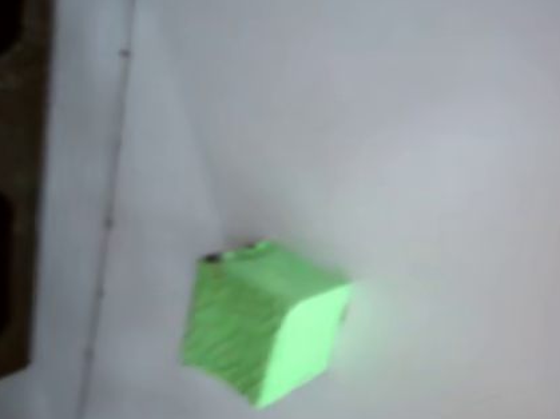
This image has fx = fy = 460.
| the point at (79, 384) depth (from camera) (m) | 0.241 |
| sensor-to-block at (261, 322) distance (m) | 0.116 |
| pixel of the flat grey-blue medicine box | no flat grey-blue medicine box visible |
